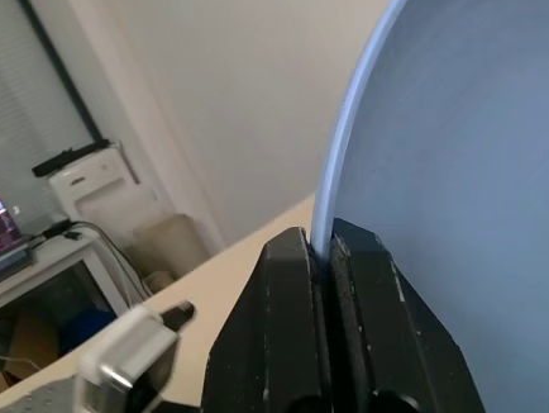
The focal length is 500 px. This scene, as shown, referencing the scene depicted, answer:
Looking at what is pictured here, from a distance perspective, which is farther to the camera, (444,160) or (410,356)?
(444,160)

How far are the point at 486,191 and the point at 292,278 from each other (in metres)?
0.073

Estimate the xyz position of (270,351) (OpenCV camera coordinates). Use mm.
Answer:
(-1, 18, 63)

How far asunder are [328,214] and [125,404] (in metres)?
0.171

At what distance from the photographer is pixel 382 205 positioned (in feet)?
0.371

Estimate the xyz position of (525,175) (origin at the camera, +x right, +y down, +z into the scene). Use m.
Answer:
(0.065, -0.008, 0.129)

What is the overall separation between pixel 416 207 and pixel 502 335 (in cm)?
4.3

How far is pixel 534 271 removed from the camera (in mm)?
131

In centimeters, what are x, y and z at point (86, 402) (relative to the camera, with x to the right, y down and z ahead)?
(-8.4, 8.7, 21.9)

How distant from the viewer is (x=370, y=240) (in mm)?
82

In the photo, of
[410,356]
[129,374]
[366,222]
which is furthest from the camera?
[129,374]

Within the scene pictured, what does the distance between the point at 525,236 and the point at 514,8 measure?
0.186ft

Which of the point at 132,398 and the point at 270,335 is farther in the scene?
the point at 132,398

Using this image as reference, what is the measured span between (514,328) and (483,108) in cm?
5.7

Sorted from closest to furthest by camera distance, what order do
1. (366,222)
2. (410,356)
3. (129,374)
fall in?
(410,356), (366,222), (129,374)

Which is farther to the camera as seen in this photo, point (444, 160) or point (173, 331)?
point (173, 331)

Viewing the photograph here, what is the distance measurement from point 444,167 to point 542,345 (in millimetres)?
58

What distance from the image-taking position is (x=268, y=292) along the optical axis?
0.071m

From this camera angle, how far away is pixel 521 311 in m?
0.130

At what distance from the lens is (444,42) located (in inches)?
4.41

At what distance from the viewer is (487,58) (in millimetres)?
120

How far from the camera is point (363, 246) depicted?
0.080 metres

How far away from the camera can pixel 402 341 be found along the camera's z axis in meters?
0.066
